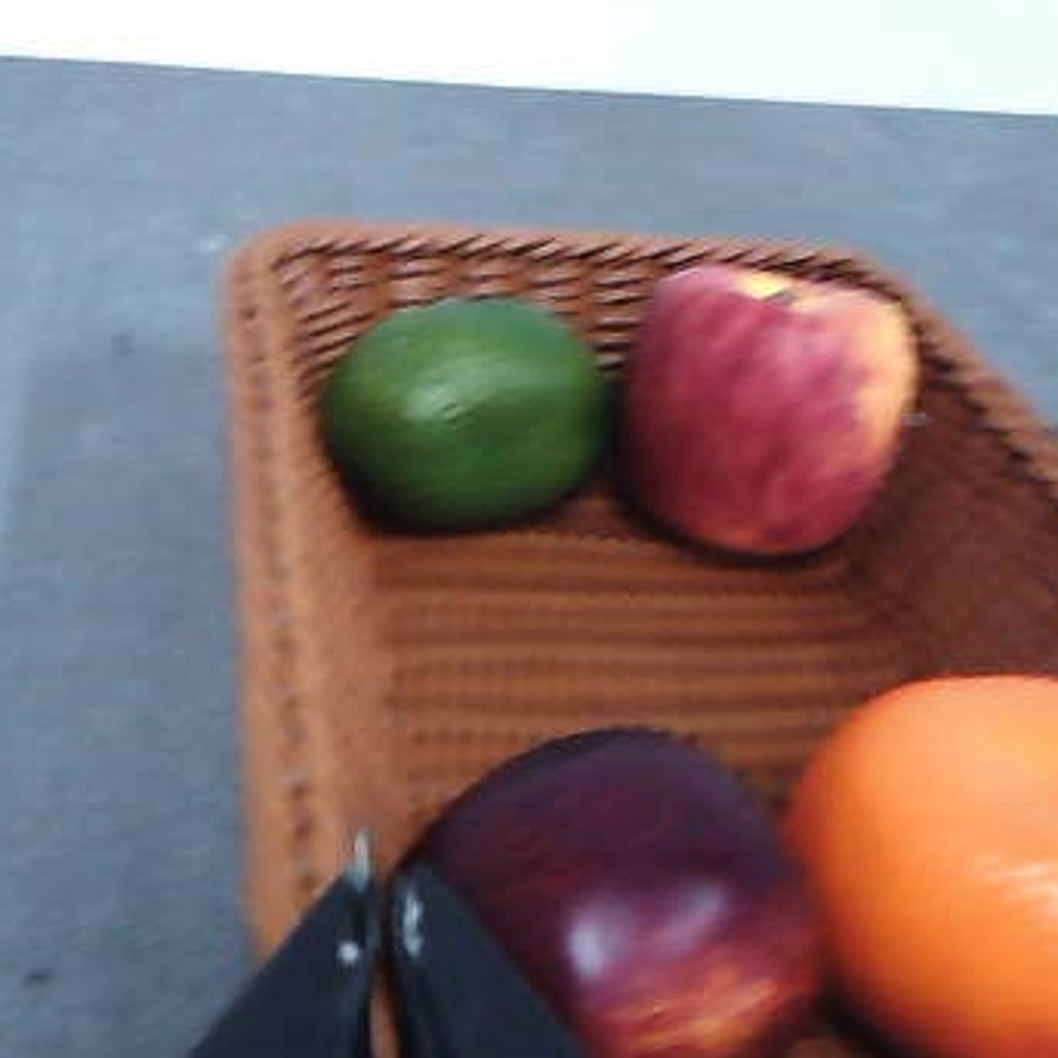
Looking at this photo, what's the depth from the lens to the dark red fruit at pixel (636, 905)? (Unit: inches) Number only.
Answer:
8.1
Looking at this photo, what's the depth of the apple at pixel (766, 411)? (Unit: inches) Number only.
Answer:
13.2
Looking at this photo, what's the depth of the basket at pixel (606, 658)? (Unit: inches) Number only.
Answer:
13.3
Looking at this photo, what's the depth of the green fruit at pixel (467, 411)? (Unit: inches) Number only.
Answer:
13.4
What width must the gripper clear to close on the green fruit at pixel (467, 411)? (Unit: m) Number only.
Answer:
0.075
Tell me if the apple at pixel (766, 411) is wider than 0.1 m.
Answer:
no
